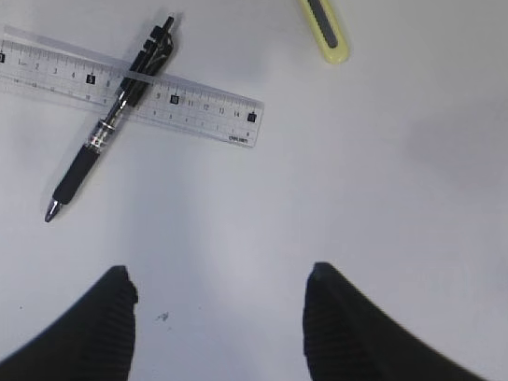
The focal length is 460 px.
Work out how much the end effector should move sideways and vertically to point at the ruler seen at <27, 70>. In cm, please. No need to be exact. Tell me briefly.
About 11 centimetres to the left and 2 centimetres up.
In the image, to point at the pen seen at <158, 47>, up or down for the end effector? Tell me briefly.
Should be up.
Distance from the jaw tips to the ruler seen at <27, 70> along the approach axis, in cm? No need to be exact. Tell me briefly.
Roughly 17 centimetres.
How far does the hand need to go straight ahead to be even with the pen seen at <158, 47>, in cm? No need to be exact. Tell me briefly.
Still 18 centimetres.
